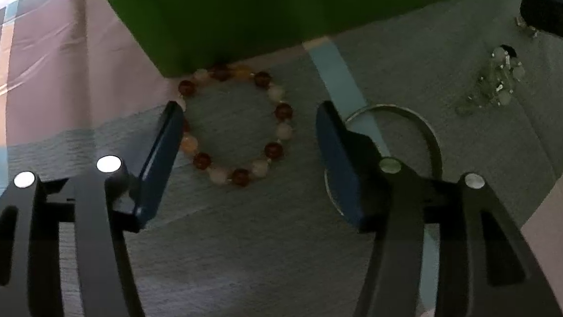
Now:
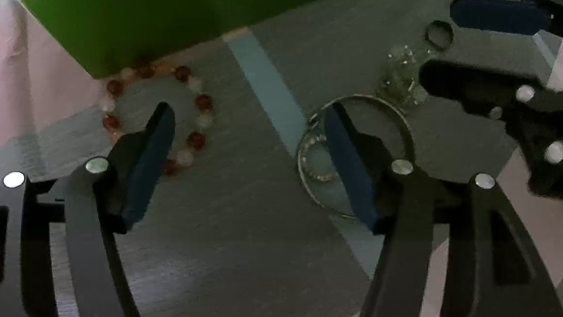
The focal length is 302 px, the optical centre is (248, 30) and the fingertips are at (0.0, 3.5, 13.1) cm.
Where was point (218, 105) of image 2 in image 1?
[298, 116]
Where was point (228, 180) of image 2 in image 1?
[303, 193]
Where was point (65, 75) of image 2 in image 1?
[129, 70]
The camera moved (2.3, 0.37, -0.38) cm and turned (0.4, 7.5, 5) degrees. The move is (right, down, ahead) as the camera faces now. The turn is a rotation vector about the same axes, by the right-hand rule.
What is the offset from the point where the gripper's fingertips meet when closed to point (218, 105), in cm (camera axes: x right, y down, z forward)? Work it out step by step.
Match in image 1: (298, 116)
Lens distortion: small
With the camera's turn undone = (298, 116) rotated by (-0.4, -7.5, -5) degrees = (265, 114)
Disparity in x = 265 − 218 = 47 px
Pixels from centre = 265 − 248 = 17 px
Depth = (focal length × move right − pixels from centre × move ahead) ÷ disparity = (302 × 2.3 − 17 × (-0.38)) ÷ 47 = (694.6 − (-6.46)) ÷ 47 = 701.06 ÷ 47 = 14.9 cm
Right of the camera = (x − centre x) × depth ÷ focal length = (218 − 248) × 14.9 ÷ 302 = -1.5 cm
Down from the camera = (y − centre y) × depth ÷ focal length = (105 − 30) × 14.9 ÷ 302 = 3.7 cm
Offset = (right, down, depth) − fingertips = (-1.5, 3.7, 14.9) − (0.0, 3.5, 13.1) = (-1.5, 0.2, 1.8) cm
If I closed now, would that point be between the fingertips? no
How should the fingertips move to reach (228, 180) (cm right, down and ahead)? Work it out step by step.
Match in image 1: (303, 193)
Lens distortion: too large to triangulate
Depth ≈ 12.2 cm
Right of the camera ≈ -0.9 cm
Down from the camera ≈ 6.6 cm
Offset = (right, down, depth) − fingertips = (-0.9, 6.6, 12.2) − (0.0, 3.5, 13.1) = (-0.9, 3.1, -0.9) cm
If I closed now, would that point be between the fingertips? no
